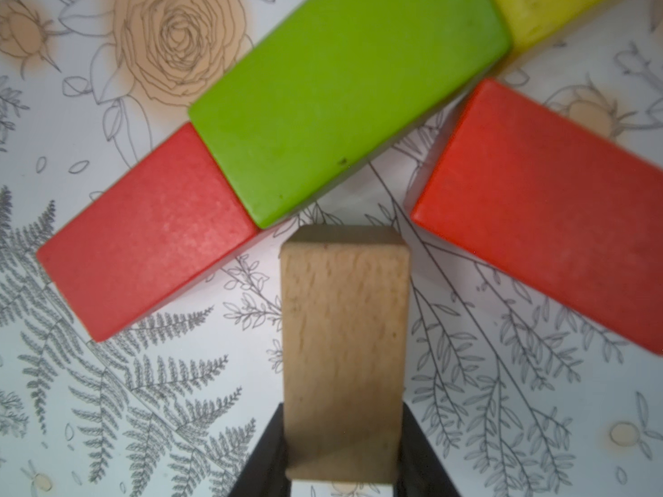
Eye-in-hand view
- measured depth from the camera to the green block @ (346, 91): 0.056 m
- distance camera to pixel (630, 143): 0.074 m
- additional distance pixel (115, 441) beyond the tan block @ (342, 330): 0.058 m
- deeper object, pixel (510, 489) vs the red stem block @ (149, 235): pixel (510, 489)
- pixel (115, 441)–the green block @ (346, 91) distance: 0.151 m
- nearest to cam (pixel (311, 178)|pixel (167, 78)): pixel (311, 178)
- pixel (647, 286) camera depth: 0.057 m
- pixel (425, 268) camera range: 0.089 m
